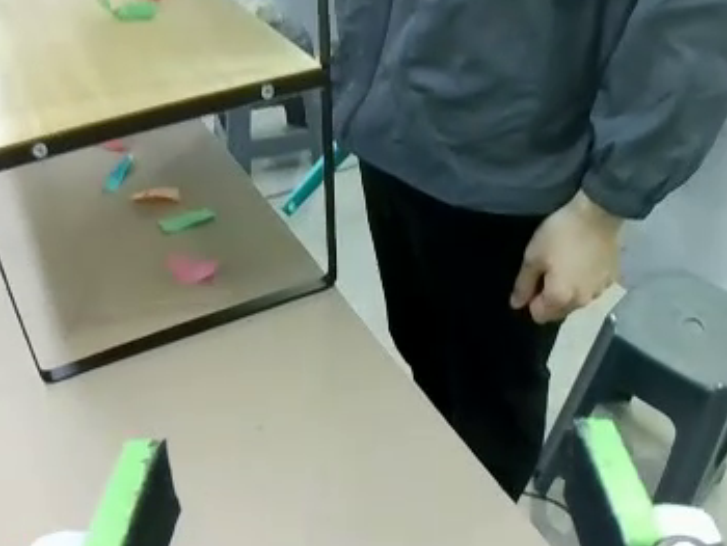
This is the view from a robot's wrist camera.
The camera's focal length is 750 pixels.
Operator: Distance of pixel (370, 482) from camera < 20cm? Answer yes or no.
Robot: No
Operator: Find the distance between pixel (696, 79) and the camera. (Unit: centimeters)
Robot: Roughly 48.1cm.
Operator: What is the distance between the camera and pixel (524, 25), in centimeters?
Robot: 54.7cm, roughly.
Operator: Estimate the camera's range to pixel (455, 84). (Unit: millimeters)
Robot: 598mm from the camera.
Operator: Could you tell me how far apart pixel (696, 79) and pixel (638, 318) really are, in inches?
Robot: Roughly 28.4in in a straight line.
